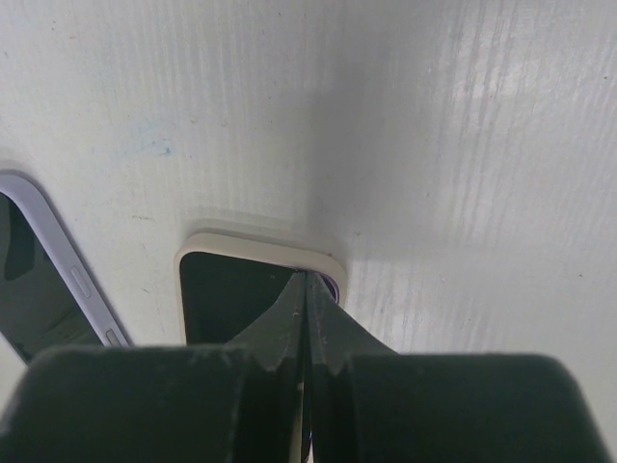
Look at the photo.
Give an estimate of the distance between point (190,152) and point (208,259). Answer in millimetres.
~44 mm
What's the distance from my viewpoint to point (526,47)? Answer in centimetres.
~10.9 cm
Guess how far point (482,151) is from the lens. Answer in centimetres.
~12.6 cm
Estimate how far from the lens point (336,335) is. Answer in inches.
~3.4 in
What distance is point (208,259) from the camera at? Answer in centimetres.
~15.8 cm
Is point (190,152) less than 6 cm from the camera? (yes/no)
no
